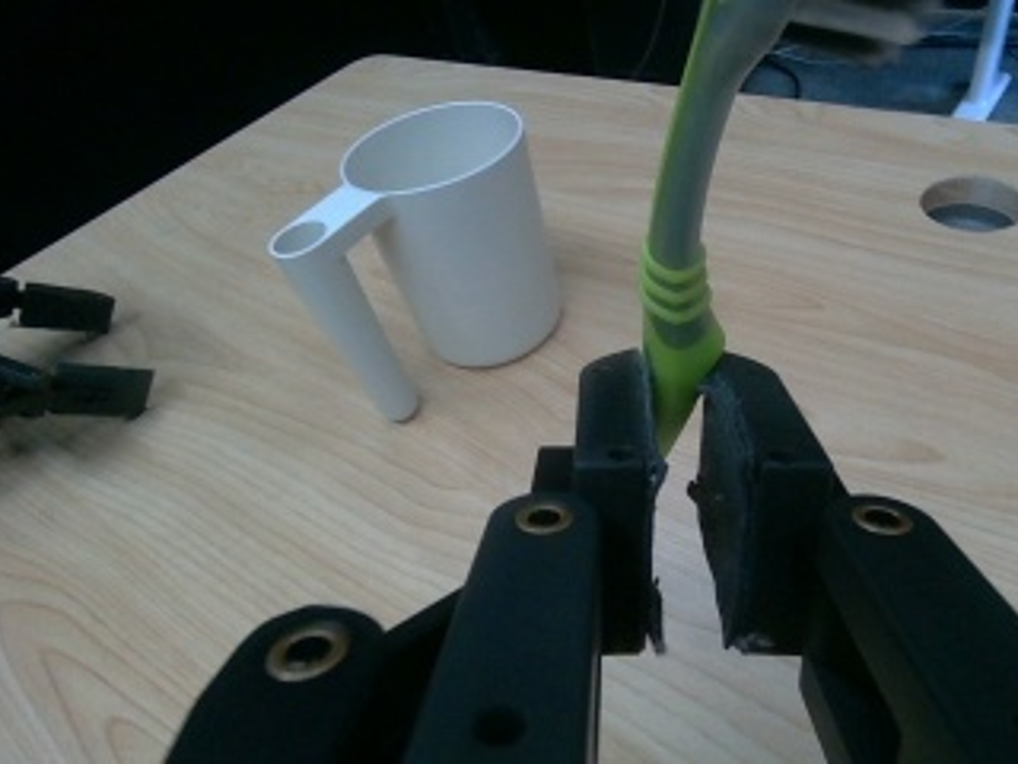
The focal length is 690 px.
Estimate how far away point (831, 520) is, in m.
0.072
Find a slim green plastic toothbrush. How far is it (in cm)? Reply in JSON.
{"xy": [672, 265], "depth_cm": 9.2}
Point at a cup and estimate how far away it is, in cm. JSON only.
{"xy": [437, 195], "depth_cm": 25.3}
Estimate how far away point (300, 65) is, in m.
1.212
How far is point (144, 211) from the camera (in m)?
0.502
